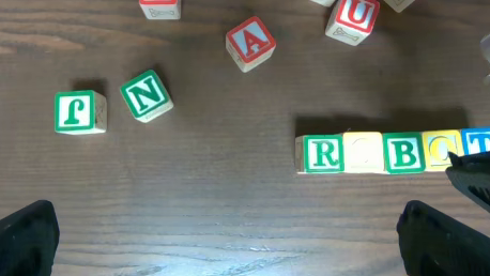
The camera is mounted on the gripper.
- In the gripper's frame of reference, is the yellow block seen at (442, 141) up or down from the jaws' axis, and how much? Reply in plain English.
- The up/down offset of the yellow block seen at (442, 141) from the tool axis, in the end effector's frame, is 7.2 centimetres down.
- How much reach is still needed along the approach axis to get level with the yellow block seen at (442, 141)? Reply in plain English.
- Depth-wise, along the approach, the yellow block seen at (442, 141) lies in front of the fingers by 14.9 centimetres.
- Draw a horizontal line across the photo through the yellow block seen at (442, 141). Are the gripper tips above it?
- No.
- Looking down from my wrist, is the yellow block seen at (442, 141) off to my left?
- no
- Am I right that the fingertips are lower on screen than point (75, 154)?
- Yes.
